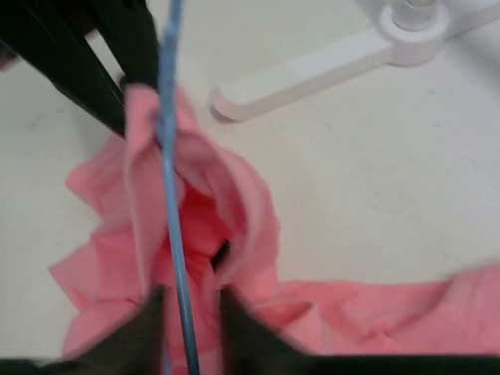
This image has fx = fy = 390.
1. fingertips to the fabric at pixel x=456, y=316, forward component along the tool axis only?
34 mm
2. Relative to the gripper, how far over to the left or right is the fabric?
right 159 mm
